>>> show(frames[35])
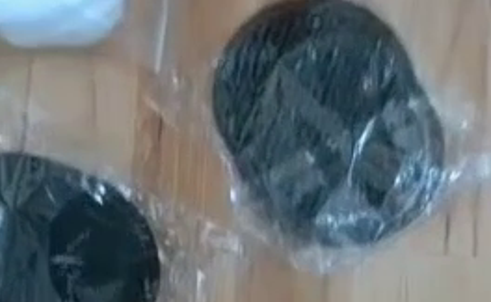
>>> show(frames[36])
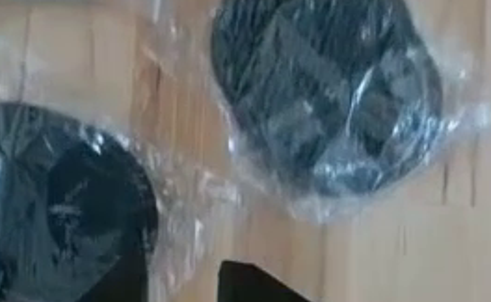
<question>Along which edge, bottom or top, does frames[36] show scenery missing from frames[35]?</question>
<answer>Bottom</answer>
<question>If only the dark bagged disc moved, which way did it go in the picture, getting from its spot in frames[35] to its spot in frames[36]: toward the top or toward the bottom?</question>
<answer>Toward the top</answer>
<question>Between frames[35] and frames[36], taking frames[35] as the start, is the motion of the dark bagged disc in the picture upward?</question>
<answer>Yes</answer>
